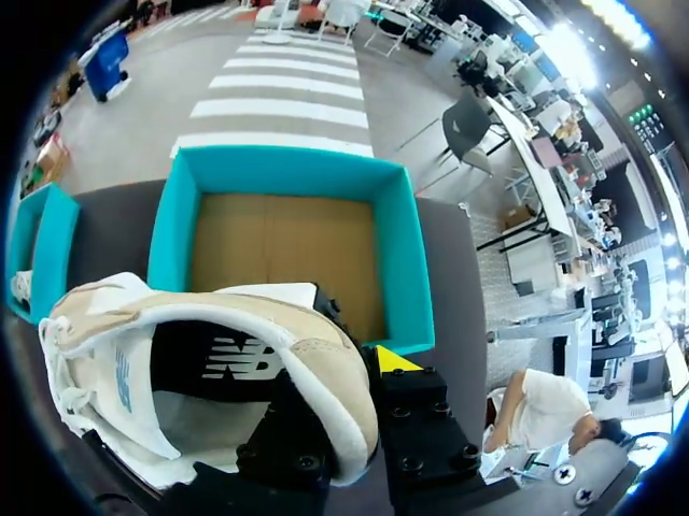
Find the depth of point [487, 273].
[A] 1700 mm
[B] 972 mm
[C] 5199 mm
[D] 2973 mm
A
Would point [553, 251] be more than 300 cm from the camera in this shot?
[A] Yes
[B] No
B
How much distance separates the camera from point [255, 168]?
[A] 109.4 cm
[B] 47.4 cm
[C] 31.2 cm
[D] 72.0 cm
C
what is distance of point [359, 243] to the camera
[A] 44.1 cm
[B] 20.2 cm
A
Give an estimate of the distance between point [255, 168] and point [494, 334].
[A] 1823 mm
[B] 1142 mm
A
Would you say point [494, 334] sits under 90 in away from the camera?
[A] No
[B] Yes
B
